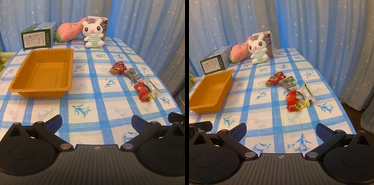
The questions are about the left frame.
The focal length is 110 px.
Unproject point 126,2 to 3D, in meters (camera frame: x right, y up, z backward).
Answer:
(0.267, 0.744, -0.600)

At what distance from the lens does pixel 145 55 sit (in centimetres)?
91.0

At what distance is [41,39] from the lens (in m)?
0.541

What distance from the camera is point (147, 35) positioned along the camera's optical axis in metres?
0.745

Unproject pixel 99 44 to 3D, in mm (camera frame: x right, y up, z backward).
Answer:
(43, 289, -602)

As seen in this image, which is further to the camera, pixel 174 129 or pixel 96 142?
pixel 96 142

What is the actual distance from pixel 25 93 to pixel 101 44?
0.502m

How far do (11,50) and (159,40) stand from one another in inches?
67.13

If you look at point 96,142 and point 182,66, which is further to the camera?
point 182,66

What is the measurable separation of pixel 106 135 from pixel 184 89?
1305 millimetres

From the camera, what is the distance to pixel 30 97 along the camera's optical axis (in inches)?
12.68

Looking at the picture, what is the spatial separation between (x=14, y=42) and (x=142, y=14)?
55.46 inches

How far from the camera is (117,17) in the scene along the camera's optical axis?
2.399 ft

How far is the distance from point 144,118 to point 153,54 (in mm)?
895

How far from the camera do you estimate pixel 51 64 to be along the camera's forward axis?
1.545 feet

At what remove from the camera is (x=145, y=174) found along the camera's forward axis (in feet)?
0.115

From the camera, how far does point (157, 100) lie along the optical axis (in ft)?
1.248

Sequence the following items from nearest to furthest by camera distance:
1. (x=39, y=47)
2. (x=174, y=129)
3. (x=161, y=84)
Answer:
(x=174, y=129) → (x=161, y=84) → (x=39, y=47)

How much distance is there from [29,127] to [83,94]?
29.0 centimetres

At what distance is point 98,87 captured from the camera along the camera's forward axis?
0.398 metres

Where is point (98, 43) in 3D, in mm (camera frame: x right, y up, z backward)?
(35, 299, -595)

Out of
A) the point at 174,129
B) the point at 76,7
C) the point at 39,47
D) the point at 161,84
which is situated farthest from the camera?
the point at 76,7

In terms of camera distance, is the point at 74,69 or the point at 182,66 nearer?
the point at 74,69
